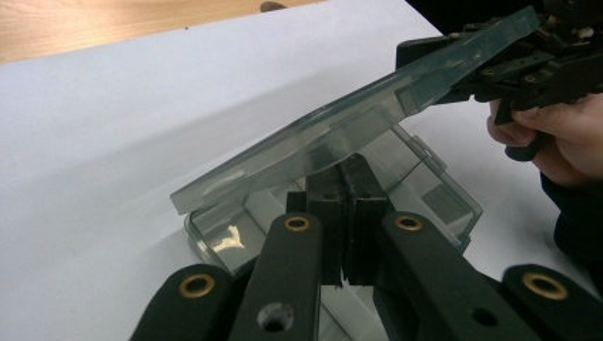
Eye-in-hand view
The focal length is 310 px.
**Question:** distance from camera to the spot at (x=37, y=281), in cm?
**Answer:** Maybe 16.4 centimeters.

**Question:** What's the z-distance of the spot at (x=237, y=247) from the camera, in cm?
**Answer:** 21.1 centimeters, roughly.

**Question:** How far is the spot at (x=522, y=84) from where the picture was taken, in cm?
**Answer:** It's roughly 18.5 centimeters from the lens.

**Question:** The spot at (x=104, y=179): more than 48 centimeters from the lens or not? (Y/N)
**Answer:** N

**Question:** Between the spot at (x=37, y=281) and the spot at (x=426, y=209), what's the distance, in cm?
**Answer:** Straight line: 25.0 centimeters.

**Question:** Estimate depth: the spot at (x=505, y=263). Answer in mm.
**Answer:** That's 292 millimeters.

